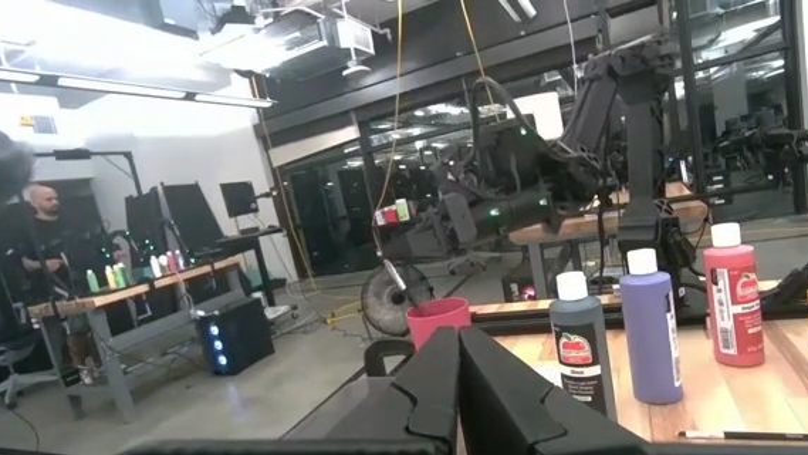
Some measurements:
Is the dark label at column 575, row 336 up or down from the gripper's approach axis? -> Down.
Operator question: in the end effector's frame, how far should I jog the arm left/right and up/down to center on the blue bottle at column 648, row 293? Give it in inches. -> Right by 8.7 inches; down by 5.4 inches.
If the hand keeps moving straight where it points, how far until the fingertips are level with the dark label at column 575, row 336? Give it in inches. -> Approximately 11.4 inches.
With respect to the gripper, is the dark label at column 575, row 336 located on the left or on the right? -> Right.
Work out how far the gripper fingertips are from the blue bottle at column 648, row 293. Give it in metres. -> Approximately 0.425 metres.
